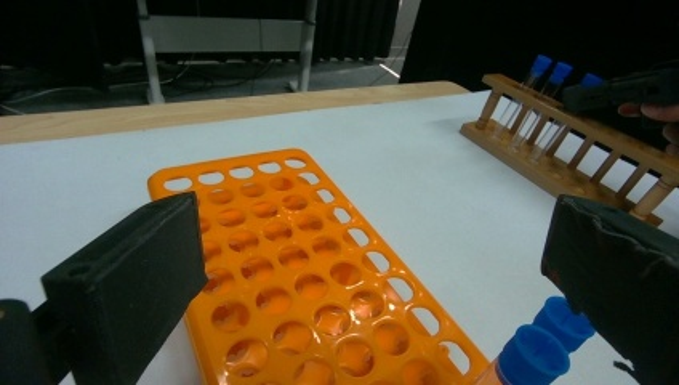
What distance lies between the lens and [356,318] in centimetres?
18.1

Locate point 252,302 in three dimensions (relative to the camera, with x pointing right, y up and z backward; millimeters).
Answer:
(-45, -56, -177)

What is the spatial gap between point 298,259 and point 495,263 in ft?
0.61

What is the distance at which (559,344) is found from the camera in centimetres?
10.9

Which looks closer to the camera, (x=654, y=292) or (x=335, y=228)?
(x=654, y=292)

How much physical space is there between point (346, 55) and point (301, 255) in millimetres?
2557

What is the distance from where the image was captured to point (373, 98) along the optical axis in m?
0.59

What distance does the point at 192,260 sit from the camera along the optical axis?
8.2 centimetres

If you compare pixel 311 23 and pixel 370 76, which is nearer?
pixel 311 23

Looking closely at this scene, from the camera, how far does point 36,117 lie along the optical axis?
38.4 cm

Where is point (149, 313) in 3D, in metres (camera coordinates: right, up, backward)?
(-0.037, -0.023, -0.066)

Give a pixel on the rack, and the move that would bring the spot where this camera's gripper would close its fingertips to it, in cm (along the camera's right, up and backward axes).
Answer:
(281,265), offset (-4.3, -3.4, -8.5)

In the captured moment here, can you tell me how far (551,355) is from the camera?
10.7 cm

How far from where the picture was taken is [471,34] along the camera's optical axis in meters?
1.22

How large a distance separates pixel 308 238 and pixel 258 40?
1.75 m

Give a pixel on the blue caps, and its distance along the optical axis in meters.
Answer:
(546,340), 0.110 meters

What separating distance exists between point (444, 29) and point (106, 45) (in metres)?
1.68

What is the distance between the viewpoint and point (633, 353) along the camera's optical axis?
0.07 m

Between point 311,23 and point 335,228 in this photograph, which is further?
point 311,23
